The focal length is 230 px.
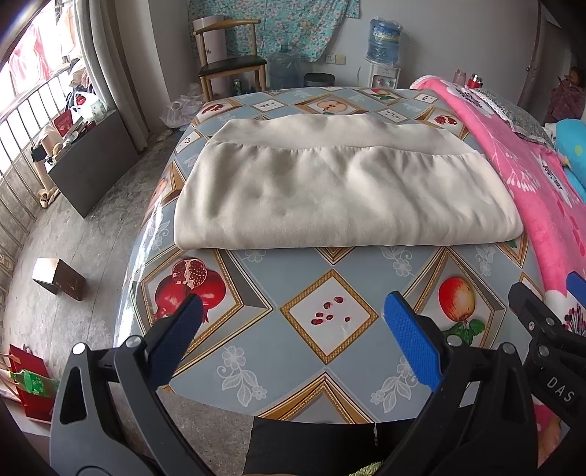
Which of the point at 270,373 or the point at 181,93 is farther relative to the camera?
the point at 181,93

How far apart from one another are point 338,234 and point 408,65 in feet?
7.052

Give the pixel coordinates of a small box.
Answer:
(59,278)

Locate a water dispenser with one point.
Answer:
[383,40]

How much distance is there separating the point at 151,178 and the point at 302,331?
4.122 feet

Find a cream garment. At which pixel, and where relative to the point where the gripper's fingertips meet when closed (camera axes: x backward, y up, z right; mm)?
[340, 190], offset (-126, 84, 54)

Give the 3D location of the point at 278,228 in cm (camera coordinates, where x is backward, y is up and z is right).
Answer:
(-22.1, 0.4, -1.6)

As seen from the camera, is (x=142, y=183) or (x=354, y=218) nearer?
(x=354, y=218)

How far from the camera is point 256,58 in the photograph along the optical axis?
3.621 ft

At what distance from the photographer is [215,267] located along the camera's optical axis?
9.08 inches

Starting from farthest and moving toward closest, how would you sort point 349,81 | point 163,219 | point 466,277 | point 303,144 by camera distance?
1. point 349,81
2. point 303,144
3. point 163,219
4. point 466,277

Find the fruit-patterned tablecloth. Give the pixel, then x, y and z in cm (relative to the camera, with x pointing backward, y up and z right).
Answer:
[329, 318], at (-19.7, -8.0, 3.3)

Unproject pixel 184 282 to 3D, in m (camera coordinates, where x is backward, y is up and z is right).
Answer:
(-0.220, -0.054, -0.119)

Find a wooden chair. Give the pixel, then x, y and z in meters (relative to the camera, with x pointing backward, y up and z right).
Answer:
[229,66], at (-1.037, 1.000, -0.390)

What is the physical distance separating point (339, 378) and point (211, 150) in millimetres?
322

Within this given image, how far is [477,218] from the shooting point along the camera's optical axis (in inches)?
8.54

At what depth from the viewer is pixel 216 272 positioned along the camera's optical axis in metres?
0.228

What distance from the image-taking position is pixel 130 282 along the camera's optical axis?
223 mm

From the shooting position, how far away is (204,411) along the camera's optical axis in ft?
1.589

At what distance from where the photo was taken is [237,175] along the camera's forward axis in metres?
0.273

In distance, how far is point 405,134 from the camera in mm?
324

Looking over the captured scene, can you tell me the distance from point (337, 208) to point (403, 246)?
9.4cm
